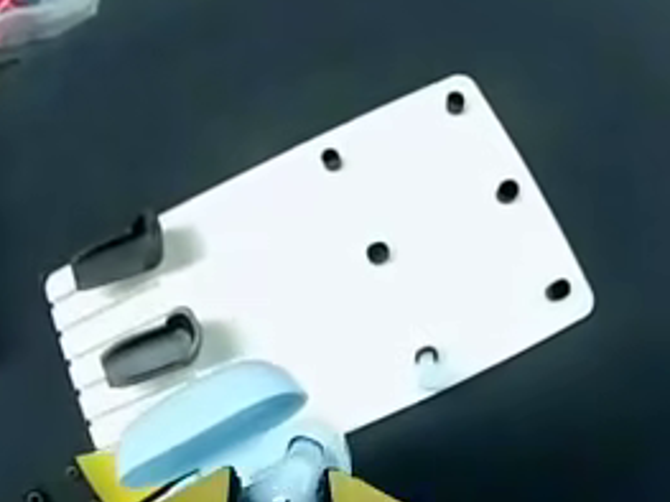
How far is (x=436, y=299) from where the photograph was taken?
0.931 feet

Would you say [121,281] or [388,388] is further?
[121,281]

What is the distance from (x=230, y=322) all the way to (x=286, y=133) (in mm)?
119

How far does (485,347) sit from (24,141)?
0.35m

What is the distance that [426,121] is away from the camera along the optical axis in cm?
30.6

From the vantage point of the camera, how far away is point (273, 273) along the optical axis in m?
0.30

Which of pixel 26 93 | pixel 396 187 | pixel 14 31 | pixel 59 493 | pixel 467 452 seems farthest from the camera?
pixel 14 31

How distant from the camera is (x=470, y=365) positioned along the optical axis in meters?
0.28

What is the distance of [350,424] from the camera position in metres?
0.28

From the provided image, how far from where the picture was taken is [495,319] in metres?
0.28

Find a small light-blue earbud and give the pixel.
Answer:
(291, 485)

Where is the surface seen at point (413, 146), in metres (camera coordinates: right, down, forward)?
(0.046, -0.060, 0.303)

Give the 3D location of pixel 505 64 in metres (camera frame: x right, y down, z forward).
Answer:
(0.110, -0.118, 0.317)

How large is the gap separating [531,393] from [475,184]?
0.393 ft

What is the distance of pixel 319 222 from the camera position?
300mm

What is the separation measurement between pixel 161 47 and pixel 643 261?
348 millimetres

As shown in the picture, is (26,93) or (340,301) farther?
(26,93)

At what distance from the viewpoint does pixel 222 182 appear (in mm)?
322
